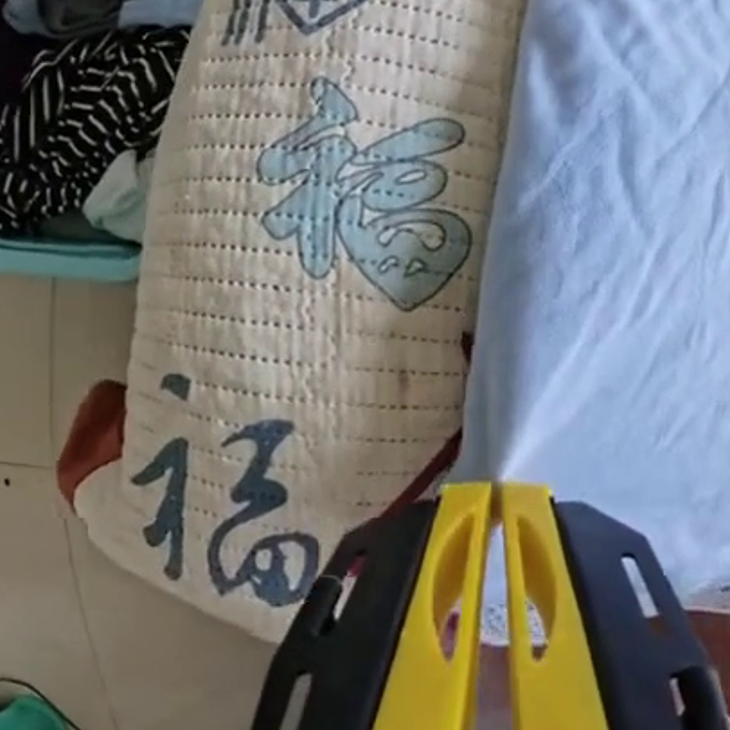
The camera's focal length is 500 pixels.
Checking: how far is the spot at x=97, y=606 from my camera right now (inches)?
35.1 inches
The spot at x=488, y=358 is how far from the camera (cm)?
23.2 centimeters
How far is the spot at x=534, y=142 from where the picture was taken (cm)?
22.0 centimeters
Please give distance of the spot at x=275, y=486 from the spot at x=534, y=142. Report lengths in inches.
8.1 inches
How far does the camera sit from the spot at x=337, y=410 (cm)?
24.5 centimeters
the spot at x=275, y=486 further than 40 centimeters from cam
no
